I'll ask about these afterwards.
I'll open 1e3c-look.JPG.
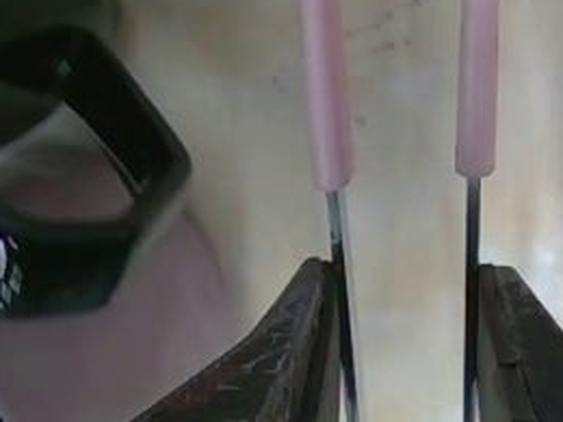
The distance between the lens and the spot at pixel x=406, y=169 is 21 centimetres.
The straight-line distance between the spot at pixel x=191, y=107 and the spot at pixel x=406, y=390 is 9 centimetres.
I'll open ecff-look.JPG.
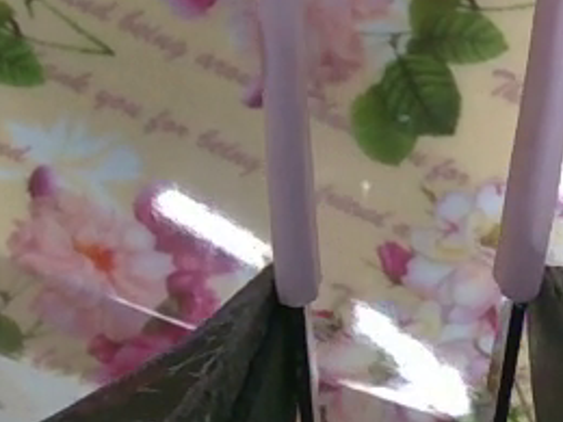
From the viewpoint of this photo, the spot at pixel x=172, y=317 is 20 centimetres away.
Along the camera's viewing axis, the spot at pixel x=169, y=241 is 19 centimetres out.
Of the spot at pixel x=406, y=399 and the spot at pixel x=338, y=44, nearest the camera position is the spot at pixel x=338, y=44.
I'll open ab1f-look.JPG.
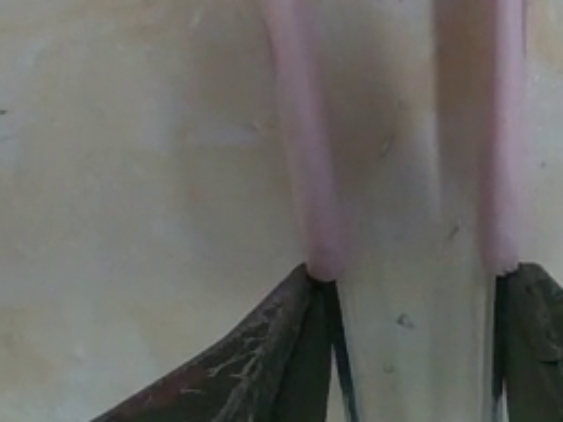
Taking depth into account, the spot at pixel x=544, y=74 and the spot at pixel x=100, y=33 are 7 centimetres apart.
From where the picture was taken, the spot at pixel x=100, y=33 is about 15 centimetres away.
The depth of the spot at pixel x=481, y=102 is 14 centimetres.
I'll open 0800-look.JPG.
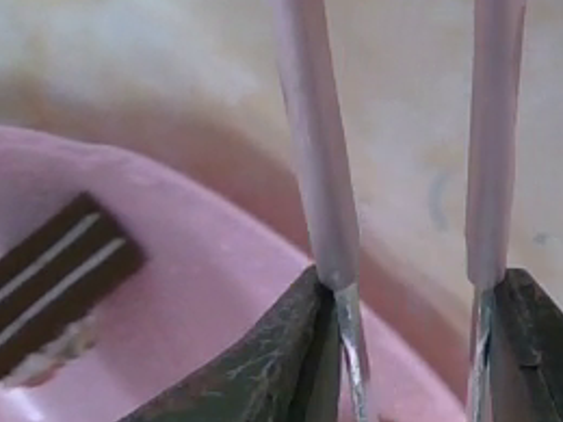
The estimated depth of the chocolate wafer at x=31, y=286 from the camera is 31 centimetres.
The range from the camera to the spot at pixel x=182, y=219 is 29 centimetres.
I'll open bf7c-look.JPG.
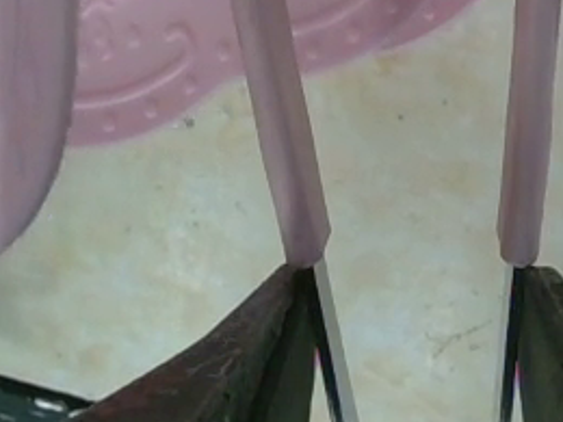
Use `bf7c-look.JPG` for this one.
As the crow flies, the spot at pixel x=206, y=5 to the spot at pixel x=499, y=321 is 20 centimetres.
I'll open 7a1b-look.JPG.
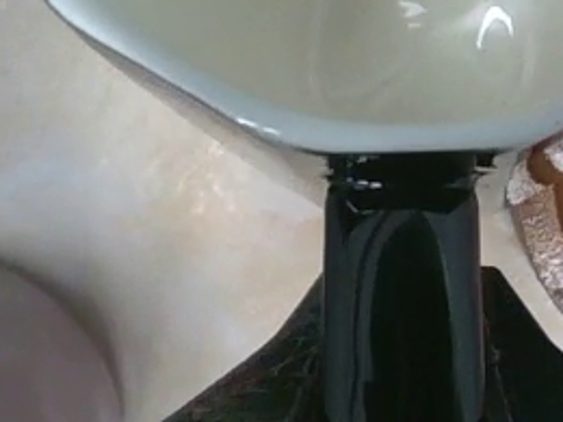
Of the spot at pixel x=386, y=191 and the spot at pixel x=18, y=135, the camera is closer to the spot at pixel x=386, y=191.
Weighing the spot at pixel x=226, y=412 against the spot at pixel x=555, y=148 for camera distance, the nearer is the spot at pixel x=226, y=412.
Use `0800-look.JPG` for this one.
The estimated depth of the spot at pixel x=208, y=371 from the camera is 10 centimetres.
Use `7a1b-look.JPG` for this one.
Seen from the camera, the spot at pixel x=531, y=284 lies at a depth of 21 centimetres.
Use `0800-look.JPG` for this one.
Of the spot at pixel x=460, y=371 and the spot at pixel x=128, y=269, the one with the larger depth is the spot at pixel x=128, y=269.
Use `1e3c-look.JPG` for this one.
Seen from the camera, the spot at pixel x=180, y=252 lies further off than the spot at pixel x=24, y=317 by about 8 centimetres.
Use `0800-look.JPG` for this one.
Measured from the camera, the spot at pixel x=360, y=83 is 23 centimetres away.
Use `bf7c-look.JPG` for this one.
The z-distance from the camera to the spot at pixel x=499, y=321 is 34 centimetres.
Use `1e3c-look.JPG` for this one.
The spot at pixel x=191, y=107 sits 22 centimetres from the camera.
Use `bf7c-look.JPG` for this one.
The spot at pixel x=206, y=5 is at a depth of 18 centimetres.
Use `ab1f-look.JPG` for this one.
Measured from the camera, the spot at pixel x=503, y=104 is 14 centimetres away.
